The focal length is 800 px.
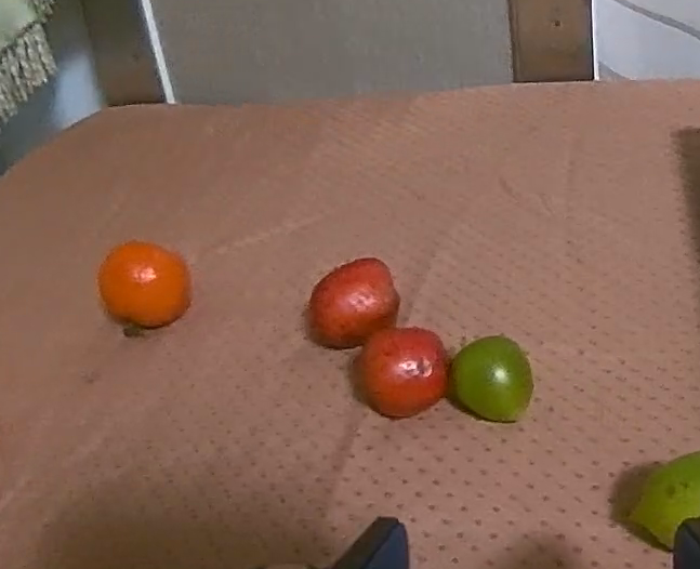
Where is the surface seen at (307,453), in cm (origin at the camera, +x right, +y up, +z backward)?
(-1.5, -5.6, -26.7)

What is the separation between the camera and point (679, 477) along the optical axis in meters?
0.196

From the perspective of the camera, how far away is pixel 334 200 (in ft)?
1.358

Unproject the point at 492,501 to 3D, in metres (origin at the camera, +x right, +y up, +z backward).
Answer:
(0.042, -0.065, -0.232)

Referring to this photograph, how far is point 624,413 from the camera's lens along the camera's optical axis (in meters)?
0.250

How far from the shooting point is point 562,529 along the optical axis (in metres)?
0.218

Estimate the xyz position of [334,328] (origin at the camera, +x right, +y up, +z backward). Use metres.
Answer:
(-0.006, -0.016, -0.297)

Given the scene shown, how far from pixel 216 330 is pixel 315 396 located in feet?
0.226

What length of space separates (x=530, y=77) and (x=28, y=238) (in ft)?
1.158

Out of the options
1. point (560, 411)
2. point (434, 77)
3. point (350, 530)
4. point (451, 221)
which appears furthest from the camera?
point (434, 77)

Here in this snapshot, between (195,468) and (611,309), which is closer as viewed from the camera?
(195,468)

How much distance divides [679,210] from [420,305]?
130mm

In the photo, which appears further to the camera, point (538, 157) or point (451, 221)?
point (538, 157)

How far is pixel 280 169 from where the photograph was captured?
458 millimetres

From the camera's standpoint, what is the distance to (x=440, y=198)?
0.391m

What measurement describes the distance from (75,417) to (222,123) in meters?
0.281

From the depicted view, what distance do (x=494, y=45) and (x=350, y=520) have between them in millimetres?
404

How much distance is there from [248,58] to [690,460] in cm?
48.9

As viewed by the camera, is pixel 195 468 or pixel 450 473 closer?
pixel 450 473

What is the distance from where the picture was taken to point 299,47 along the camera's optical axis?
585mm

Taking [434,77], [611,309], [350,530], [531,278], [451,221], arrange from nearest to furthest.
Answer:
[350,530], [611,309], [531,278], [451,221], [434,77]

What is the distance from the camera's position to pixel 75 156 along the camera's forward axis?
55.8 cm

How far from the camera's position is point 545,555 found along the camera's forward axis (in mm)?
212
